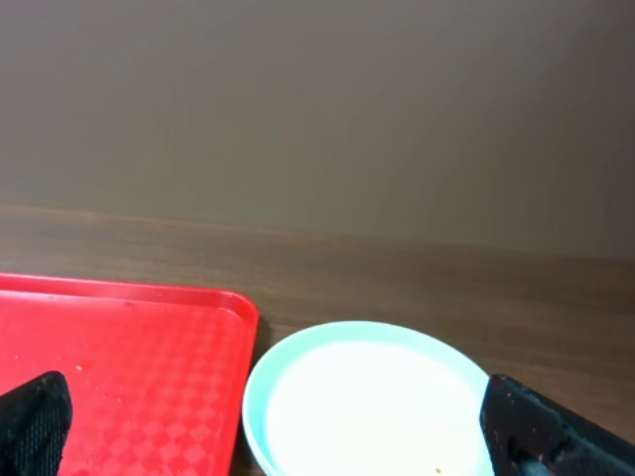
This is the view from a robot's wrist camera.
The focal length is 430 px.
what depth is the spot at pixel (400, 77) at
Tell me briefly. Maybe 55.0 cm.
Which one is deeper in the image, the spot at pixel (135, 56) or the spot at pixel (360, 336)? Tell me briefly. the spot at pixel (135, 56)
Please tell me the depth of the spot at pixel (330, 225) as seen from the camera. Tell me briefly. About 63.7 cm from the camera.
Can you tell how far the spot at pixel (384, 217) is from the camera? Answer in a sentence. The spot at pixel (384, 217) sits about 62.7 cm away.
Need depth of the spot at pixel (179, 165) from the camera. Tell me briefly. Roughly 61.1 cm.
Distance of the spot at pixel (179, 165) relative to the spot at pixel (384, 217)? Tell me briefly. Roughly 30.6 cm in a straight line.
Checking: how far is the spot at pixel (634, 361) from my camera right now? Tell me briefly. Looks like 42.4 cm.
